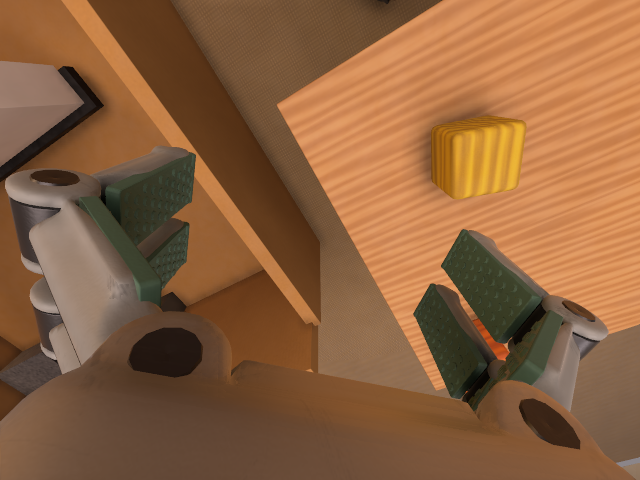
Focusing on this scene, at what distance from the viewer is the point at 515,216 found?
0.446 m

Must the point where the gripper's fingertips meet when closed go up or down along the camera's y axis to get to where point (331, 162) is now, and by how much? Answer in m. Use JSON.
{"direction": "up", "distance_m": 0.111}

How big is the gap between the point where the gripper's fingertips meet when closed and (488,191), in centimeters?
30.0

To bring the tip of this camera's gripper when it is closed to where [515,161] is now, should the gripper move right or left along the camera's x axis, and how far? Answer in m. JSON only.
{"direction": "right", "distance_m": 0.221}

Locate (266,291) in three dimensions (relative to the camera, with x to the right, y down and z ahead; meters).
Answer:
(-0.209, 0.202, 1.136)

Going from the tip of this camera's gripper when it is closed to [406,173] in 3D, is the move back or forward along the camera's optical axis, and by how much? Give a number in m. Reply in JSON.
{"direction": "forward", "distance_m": 0.285}

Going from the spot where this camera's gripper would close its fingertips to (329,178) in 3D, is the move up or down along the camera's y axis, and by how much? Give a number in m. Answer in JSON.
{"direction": "up", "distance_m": 0.091}

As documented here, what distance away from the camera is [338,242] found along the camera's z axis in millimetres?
1303

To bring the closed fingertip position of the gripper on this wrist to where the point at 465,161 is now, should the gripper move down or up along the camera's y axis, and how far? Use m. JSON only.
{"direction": "up", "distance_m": 0.091}

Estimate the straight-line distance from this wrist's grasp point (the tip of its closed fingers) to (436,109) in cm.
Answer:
33.6

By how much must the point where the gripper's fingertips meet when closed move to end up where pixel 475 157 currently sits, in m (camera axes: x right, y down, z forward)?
(0.174, -0.095, 0.196)

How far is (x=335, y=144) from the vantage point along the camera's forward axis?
39.5 cm

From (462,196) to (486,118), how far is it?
0.102 metres

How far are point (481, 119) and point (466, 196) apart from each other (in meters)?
0.098

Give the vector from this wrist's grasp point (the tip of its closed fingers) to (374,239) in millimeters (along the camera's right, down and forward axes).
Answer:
(87, -3, 334)

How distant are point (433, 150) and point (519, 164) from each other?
0.099 metres

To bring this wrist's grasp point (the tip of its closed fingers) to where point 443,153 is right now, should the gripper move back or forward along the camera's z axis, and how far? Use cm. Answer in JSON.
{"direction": "forward", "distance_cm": 22.3}

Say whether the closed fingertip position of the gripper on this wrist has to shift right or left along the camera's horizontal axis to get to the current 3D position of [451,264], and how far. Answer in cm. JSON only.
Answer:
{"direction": "right", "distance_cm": 5.7}

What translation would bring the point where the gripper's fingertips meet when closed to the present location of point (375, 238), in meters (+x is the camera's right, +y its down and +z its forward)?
(0.088, -0.005, 0.333)

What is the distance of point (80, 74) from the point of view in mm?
961
